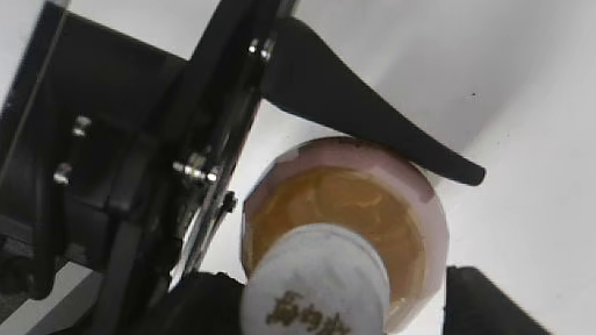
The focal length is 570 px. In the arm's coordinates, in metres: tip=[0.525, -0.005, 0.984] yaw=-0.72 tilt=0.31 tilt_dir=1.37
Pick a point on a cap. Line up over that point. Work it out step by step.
Cap: pixel (315, 305)
Where the gripper would land: (330, 312)
Offset right in the image ≈ 0.000 m
Offset up in the image ≈ 0.008 m
Image right, in the arm's axes = (cos(yaw), sin(yaw)) = (cos(-0.72), sin(-0.72)) = (0.752, -0.659)
Image up, in the arm's axes = (-sin(yaw), cos(yaw)) = (0.659, 0.752)
Move = offset right × image right + offset up × image up = 0.000 × (0.752, -0.659) + 0.008 × (0.659, 0.752) = (0.005, 0.006) m
Goal = tip + move = (0.525, -0.005) + (0.005, 0.006) = (0.530, 0.001) m
Length of the move = √(0.005² + 0.006²) = 0.008 m
Lined up to begin with (within 0.02 m)? 0.008 < 0.02, so yes
